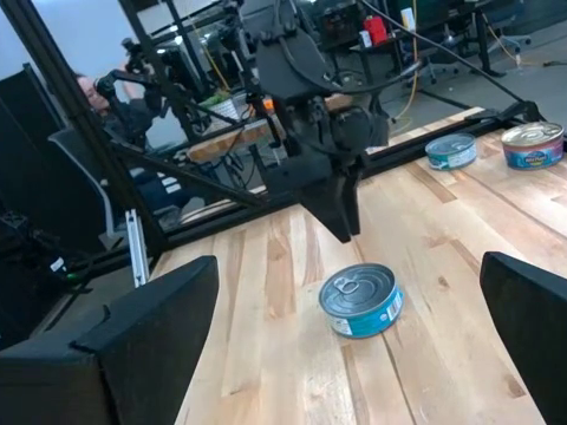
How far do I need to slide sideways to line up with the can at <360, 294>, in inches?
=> right 1.1
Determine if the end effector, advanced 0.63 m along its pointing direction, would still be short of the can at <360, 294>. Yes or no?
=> no
